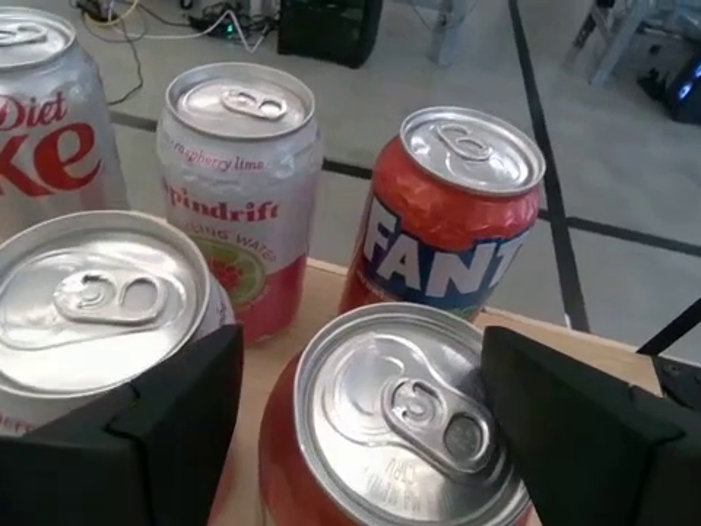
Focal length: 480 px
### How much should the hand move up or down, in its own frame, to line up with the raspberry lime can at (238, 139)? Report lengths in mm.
39 millimetres up

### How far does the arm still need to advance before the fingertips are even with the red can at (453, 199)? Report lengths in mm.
66 millimetres

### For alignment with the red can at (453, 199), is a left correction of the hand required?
No

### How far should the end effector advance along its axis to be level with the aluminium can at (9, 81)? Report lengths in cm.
8.9 centimetres

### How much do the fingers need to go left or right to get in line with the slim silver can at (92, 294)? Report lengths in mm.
64 millimetres left

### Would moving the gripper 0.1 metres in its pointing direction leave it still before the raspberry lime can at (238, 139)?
No

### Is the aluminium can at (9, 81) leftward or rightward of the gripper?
Left

